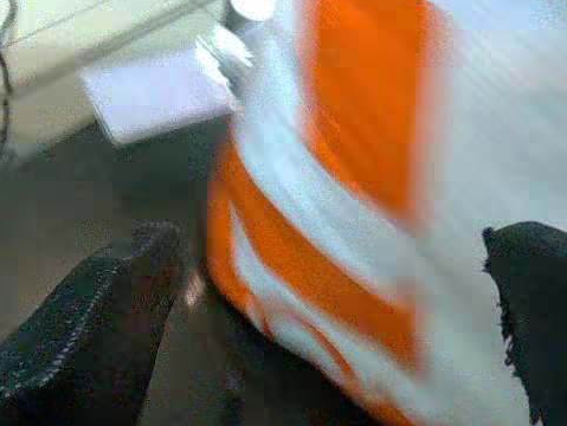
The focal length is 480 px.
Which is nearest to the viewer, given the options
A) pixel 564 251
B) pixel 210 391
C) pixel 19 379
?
pixel 19 379

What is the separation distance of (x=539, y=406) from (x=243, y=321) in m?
0.204

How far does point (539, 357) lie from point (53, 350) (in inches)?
3.03

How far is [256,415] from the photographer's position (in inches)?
10.09

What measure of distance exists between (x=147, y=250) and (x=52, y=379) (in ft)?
0.097

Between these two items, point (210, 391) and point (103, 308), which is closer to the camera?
point (103, 308)

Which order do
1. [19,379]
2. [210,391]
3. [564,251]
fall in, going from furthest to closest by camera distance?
[210,391] → [564,251] → [19,379]

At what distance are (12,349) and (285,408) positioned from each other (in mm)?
216

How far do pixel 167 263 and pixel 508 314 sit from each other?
0.074 meters

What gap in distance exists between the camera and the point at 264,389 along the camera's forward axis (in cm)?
26.1

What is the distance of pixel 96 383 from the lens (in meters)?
0.068

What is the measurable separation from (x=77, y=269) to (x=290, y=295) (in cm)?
15.1

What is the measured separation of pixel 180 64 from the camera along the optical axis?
32.2cm

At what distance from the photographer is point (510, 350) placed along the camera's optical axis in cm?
10.8

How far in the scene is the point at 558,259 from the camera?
3.12 inches

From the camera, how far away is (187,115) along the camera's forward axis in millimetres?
305

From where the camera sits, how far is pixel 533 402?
0.292ft

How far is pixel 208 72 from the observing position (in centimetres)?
32.5

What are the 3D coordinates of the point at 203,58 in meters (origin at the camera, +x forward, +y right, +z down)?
(0.329, -0.055, -0.107)

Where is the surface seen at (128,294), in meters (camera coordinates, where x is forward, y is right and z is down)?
(0.078, -0.025, 0.013)

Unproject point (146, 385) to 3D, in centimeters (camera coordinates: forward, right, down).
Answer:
(8.2, -2.3, 2.9)

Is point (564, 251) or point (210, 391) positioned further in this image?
point (210, 391)

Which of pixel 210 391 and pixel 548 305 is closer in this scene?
pixel 548 305
